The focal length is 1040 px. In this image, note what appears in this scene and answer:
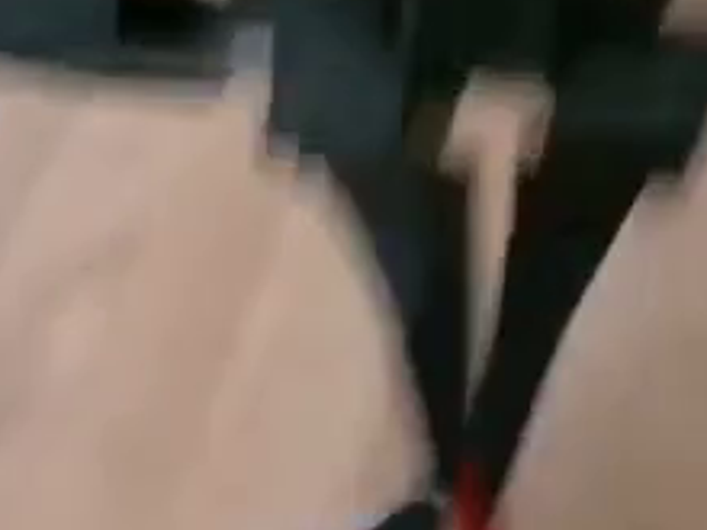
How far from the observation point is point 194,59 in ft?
0.619

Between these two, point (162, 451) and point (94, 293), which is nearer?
point (162, 451)

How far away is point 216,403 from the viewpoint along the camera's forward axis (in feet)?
1.028

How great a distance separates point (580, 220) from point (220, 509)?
15.3 cm

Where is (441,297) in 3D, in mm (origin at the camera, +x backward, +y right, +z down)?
(-187, 16, 6)

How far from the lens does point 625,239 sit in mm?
315

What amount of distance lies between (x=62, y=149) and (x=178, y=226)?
2.66 inches

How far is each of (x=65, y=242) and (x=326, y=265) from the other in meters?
0.095

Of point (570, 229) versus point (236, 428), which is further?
point (236, 428)

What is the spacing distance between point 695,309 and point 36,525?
0.197 metres

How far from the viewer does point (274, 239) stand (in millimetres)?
351

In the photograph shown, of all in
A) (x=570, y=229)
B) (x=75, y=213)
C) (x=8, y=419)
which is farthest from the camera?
(x=75, y=213)

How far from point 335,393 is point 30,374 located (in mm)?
100

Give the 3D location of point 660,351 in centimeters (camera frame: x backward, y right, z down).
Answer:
(-28.6, 8.7, 2.4)

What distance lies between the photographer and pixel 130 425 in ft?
1.036

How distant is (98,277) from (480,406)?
0.198 meters

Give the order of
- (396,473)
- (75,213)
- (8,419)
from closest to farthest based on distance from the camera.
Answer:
(396,473)
(8,419)
(75,213)

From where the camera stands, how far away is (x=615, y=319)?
0.296m

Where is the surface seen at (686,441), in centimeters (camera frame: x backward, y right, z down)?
(-26.6, 8.9, 4.7)

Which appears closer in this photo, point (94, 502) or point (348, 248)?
point (94, 502)

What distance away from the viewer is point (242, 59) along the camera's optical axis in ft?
0.618

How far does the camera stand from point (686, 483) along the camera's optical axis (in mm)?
259

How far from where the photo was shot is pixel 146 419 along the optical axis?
0.316 metres
